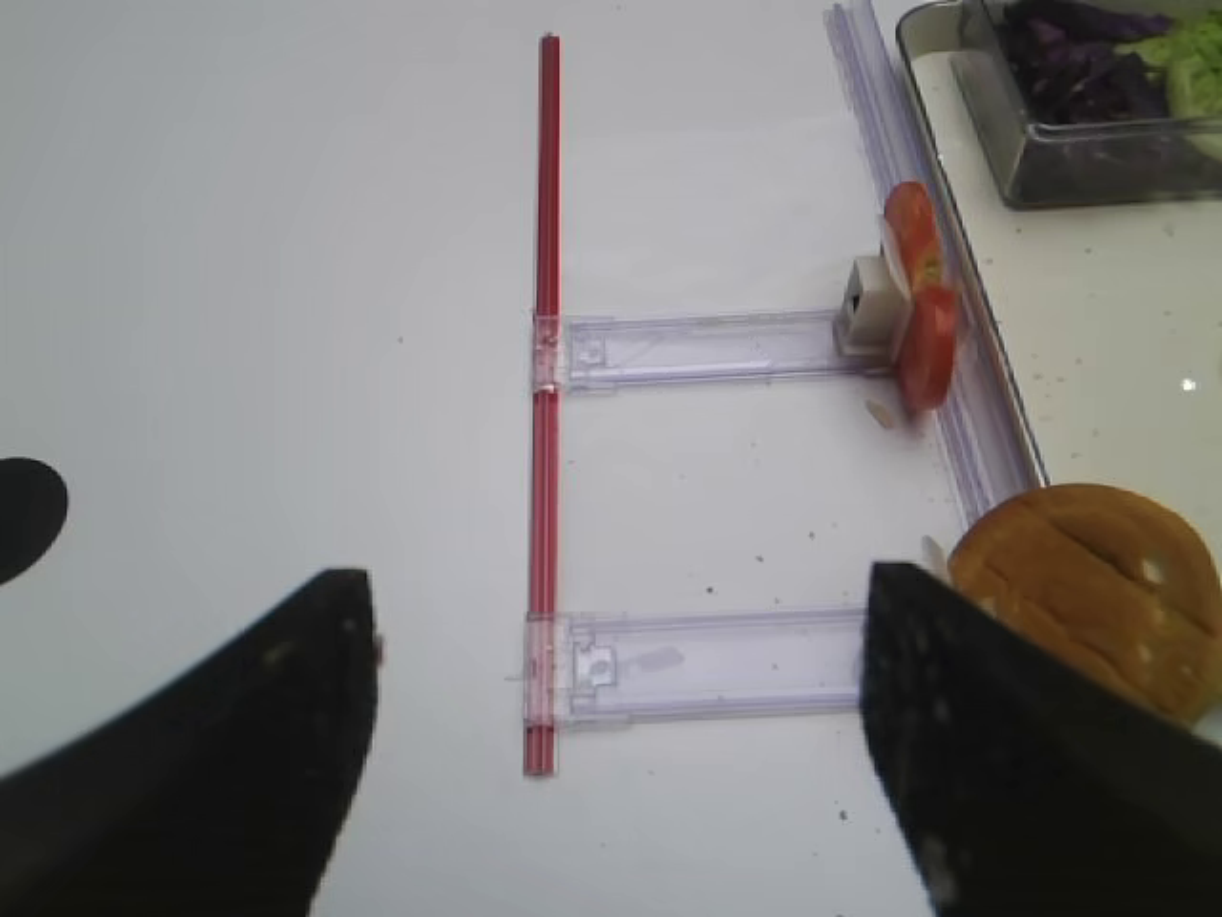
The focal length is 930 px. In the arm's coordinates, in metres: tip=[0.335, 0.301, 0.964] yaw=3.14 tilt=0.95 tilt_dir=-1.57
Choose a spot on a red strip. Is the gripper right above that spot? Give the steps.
Red strip: pixel (545, 467)
Going straight down, the gripper lands at: (620, 861)
Gap right in the image: about -0.026 m
Gap up in the image: about 0.135 m
Image right, in the arm's axes = (cos(yaw), sin(yaw)) = (cos(3.14), sin(3.14)) = (-1.000, 0.002)
Image up, in the arm's axes = (-sin(yaw), cos(yaw)) = (-0.002, -1.000)
Move = gap right * image right + gap up * image up = -0.026 * (-1.000, 0.002) + 0.135 * (-0.002, -1.000) = (0.026, -0.135) m
Target = tip + move = (0.335, 0.301) + (0.026, -0.135) = (0.361, 0.166) m
Length of the move = sqrt(0.026^2 + (-0.135)^2) = 0.137 m
Lined up (within 0.02 m)? 0.137 >= 0.02, so no
